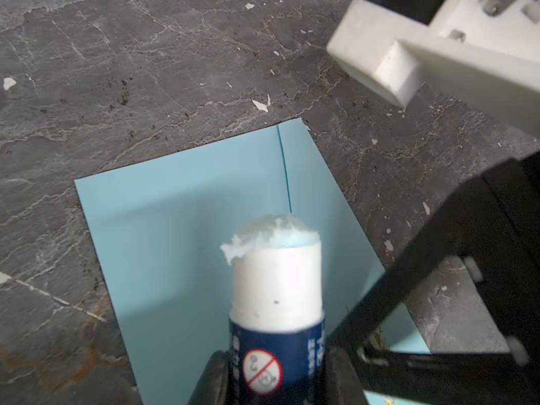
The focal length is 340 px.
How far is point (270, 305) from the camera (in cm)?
7.9
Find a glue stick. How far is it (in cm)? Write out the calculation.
Location: (274, 250)
Opposite edges: (231, 361), (323, 357)
Span in pixels = sqrt((323 - 231)**2 + (361 - 357)**2) = 92 px
Actual span ~ 2.2 cm
Depth = focal length * actual span / span in pixels = 340 * 2.2 / 92 = 8.1 cm
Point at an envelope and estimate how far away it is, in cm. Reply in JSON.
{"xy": [165, 208], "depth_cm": 14.1}
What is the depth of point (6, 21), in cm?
15.8
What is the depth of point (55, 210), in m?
0.13
